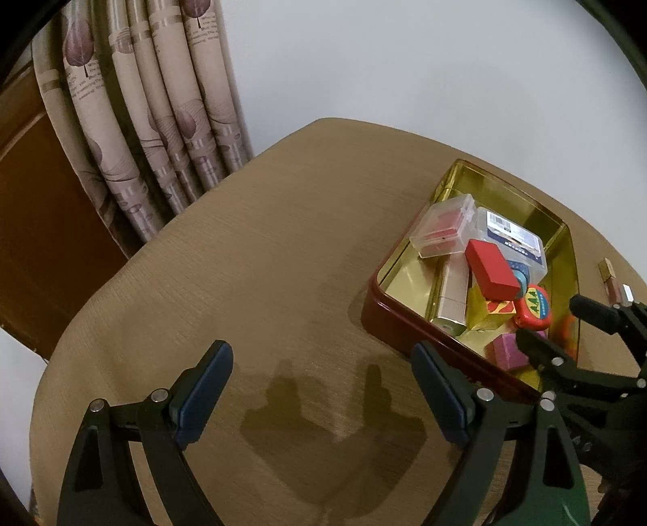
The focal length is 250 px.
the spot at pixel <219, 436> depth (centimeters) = 13.9
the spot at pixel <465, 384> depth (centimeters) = 7.2
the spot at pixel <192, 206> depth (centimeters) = 29.2
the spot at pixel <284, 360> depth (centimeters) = 17.4
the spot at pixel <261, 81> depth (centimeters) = 46.7
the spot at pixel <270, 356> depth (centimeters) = 17.6
